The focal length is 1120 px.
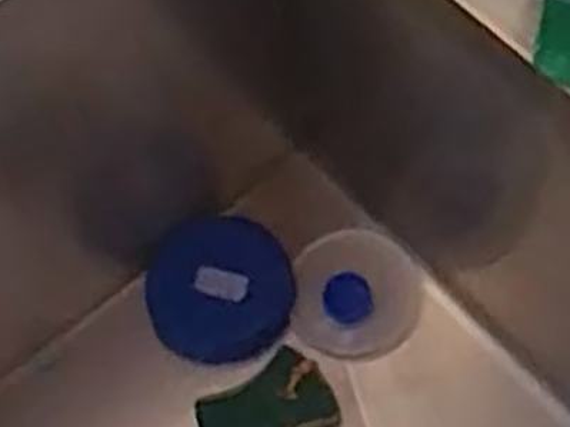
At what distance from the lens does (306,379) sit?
0.90m

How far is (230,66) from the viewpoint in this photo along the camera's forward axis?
0.87m

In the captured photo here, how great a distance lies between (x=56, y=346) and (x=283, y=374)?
0.19m

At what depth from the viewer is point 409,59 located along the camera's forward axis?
0.88 m

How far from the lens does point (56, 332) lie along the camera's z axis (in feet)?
3.12

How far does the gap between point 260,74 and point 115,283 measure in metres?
0.23

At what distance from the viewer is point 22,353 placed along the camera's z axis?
0.94 meters

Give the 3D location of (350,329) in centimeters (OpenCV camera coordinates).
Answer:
(5.4, 9.5, 92.8)

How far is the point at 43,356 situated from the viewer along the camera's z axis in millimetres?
931

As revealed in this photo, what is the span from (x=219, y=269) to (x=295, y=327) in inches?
3.12

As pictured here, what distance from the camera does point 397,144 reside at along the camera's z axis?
3.148ft

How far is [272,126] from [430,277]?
18.7cm

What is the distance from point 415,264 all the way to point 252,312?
14.4 centimetres

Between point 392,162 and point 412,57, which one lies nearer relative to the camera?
point 412,57

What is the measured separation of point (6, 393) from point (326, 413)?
0.842 ft

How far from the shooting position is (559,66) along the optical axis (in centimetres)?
57.6

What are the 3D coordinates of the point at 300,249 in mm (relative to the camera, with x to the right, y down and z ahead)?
(14, 31, 963)

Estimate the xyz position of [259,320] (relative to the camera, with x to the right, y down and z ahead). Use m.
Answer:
(-0.021, 0.088, 0.932)

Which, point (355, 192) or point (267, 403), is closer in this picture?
point (267, 403)

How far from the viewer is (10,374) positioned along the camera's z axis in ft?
3.03
